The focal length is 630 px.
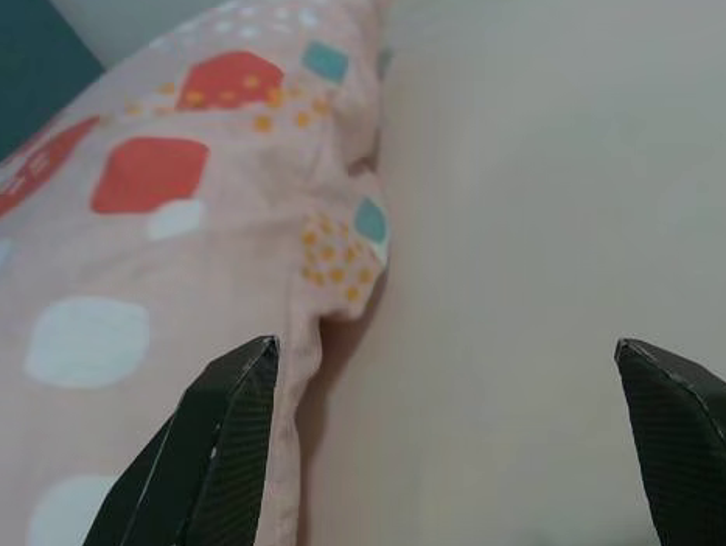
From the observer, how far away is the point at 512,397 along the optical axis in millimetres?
256

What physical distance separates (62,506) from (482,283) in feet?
0.636

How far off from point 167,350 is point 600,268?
187 mm

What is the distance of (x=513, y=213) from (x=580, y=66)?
5.78 inches

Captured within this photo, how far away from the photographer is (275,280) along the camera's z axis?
0.259 metres

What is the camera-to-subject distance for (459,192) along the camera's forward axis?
0.359m

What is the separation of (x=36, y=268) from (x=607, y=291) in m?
0.239

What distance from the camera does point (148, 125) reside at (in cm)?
33.3

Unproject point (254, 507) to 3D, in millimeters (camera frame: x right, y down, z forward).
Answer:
(-16, 35, 95)

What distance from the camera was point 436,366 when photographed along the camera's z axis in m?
0.278

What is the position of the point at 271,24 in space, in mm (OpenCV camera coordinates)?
(-60, -164, 423)

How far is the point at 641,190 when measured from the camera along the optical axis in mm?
306

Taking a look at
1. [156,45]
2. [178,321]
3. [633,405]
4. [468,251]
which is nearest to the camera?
[633,405]

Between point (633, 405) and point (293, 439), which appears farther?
point (293, 439)

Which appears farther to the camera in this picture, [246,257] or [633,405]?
[246,257]

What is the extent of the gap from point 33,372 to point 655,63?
370mm

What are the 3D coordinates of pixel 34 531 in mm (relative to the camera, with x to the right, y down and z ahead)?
(-95, 75, 190)

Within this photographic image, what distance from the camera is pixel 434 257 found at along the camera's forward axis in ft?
1.074

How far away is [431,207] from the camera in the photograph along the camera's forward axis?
0.357 metres

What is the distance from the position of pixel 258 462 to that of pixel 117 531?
29 mm

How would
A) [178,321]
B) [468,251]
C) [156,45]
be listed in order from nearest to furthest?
[178,321], [468,251], [156,45]

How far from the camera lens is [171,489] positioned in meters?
0.075
